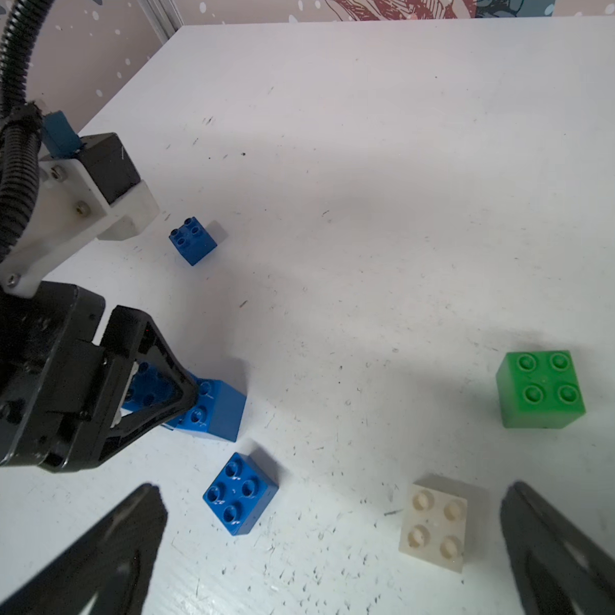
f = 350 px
1. how far left or right do the fingers have to go to be in line with the blue cube at pixel 213,419
left 78mm
2. Say whether the blue brick at pixel 241,492 is less than 300mm from the pincer tips. (yes/no)
yes
3. Is the blue cube at pixel 213,419 still farther away than 80mm along the line the tool tip is pointing? (yes/no)
yes
